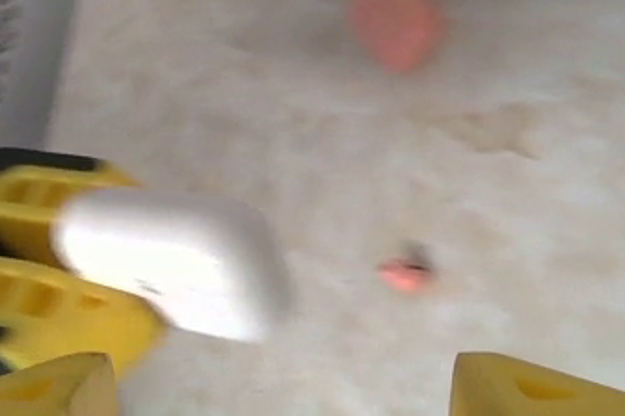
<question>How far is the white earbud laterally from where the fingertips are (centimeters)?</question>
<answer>left by 1.9</answer>
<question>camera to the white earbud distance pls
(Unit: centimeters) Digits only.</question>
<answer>16.5</answer>
